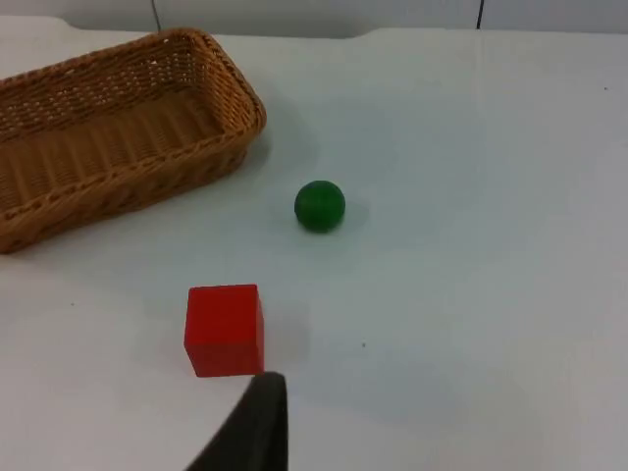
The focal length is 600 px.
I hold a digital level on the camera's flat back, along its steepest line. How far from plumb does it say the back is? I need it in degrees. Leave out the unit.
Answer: 49
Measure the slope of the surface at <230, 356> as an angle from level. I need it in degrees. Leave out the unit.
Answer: 87
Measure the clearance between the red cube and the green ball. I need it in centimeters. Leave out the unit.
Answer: 9
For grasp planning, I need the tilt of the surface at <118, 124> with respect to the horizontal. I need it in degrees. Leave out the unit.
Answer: 0
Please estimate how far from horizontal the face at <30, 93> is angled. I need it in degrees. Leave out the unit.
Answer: 77
